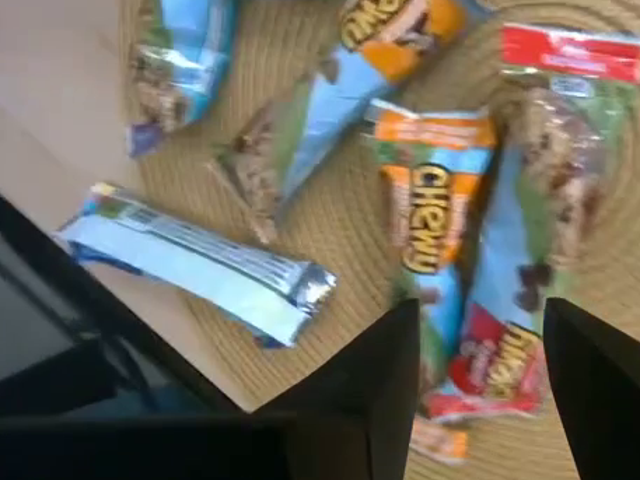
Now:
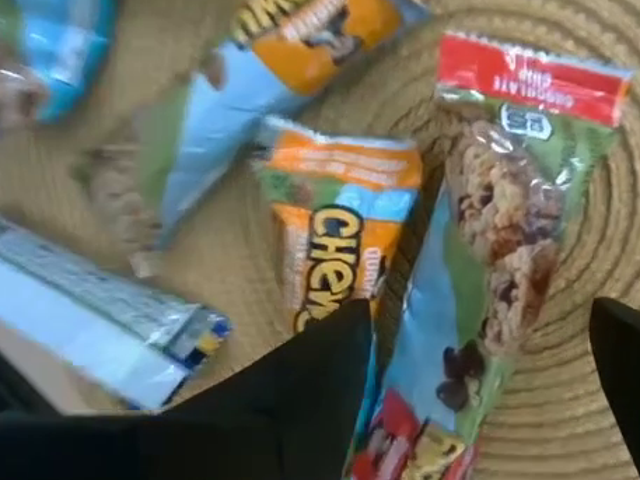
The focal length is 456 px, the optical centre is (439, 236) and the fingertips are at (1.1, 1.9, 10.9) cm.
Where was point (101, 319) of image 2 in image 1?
[240, 275]
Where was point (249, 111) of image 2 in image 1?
[357, 98]
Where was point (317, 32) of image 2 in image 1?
[405, 34]
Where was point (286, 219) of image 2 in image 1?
[392, 175]
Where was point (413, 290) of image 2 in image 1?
[489, 226]
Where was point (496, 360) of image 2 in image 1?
[560, 268]
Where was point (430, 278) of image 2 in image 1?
[503, 215]
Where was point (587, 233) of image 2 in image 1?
[623, 169]
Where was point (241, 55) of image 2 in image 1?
[350, 56]
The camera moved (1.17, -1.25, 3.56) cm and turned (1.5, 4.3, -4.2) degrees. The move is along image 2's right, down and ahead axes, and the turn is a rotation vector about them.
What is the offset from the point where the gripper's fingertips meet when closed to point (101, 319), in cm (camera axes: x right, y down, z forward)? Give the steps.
Same point in image 1: (240, 275)
Lens distortion: small
With the camera's turn undone = (240, 275) rotated by (-1.5, -4.3, 4.2) degrees = (194, 272)
Disparity in x = 194 - 101 = 93 px
Pixels from centre = 194 - 439 = -245 px
Depth = (focal length * move right - pixels from centre * move ahead) / disparity = (456 * 1.17 - (-245) * 3.56) / 93 = (533.52 - (-872.2)) / 93 = 1405.72 / 93 = 15.1 cm
Right of the camera = (x - centre x) * depth / focal length = (101 - 439) * 15.1 / 456 = -11.2 cm
Down from the camera = (y - centre y) * depth / focal length = (319 - 236) * 15.1 / 456 = 2.7 cm
From the fingertips = (right, down, depth) - fingertips = (-11.2, 2.7, 15.1) - (1.1, 1.9, 10.9) = (-12.3, 0.8, 4.2) cm
Would the fingertips close on that exact spot? no
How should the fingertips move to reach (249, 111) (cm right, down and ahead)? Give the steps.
Same point in image 1: (357, 98)
Lens distortion: small
With the camera's turn undone = (357, 98) rotated by (-1.5, -4.3, 4.2) degrees = (332, 102)
Disparity in x = 332 - 249 = 83 px
Pixels from centre = 332 - 439 = -107 px
Depth = (focal length * move right - pixels from centre * move ahead) / disparity = (456 * 1.17 - (-107) * 3.56) / 83 = (533.52 - (-380.92)) / 83 = 914.44 / 83 = 11.0 cm
Right of the camera = (x - centre x) * depth / focal length = (249 - 439) * 11.0 / 456 = -4.6 cm
Down from the camera = (y - centre y) * depth / focal length = (111 - 236) * 11.0 / 456 = -3.0 cm
From the fingertips = (right, down, depth) - fingertips = (-4.6, -3.0, 11.0) - (1.1, 1.9, 10.9) = (-5.7, -4.9, 0.1) cm
Would the fingertips close on that exact spot? no
